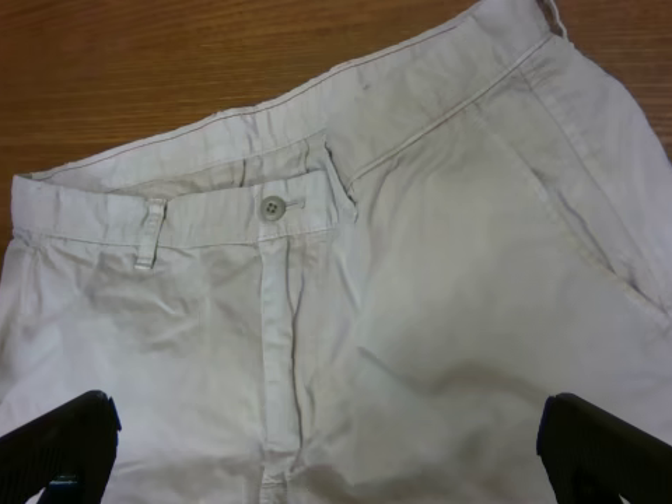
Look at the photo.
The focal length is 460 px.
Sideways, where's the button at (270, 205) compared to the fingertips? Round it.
0.04 meters left

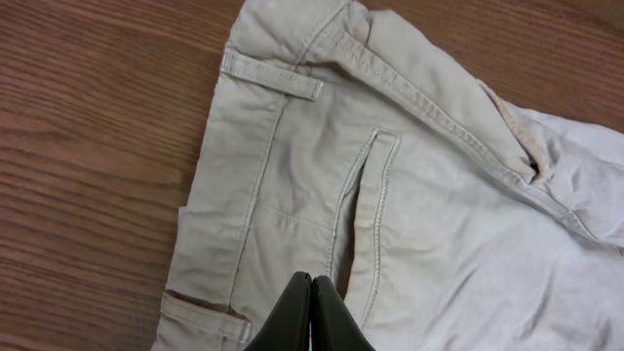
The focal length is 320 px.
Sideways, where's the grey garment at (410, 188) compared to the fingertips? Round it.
0.06 meters right

